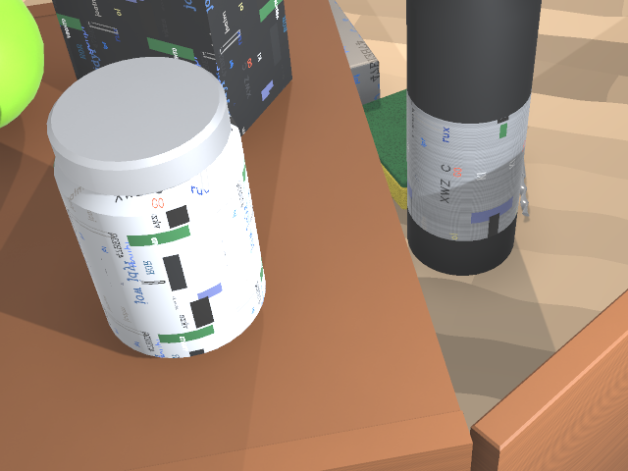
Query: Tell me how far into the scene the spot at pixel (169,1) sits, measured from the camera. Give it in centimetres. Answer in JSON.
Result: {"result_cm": 40.7}
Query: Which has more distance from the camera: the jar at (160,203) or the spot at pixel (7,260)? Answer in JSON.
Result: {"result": "spot at pixel (7,260)"}
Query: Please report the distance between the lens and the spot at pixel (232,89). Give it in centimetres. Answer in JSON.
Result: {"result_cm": 43.8}
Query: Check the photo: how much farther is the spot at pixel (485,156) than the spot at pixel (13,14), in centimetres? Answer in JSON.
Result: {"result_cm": 20.4}
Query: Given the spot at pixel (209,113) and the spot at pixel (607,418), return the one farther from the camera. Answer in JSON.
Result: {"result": "spot at pixel (607,418)"}
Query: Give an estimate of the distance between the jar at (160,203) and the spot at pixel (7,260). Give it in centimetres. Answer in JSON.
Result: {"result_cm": 14.0}
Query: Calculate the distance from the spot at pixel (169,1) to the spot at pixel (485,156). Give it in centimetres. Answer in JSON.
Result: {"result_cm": 30.8}
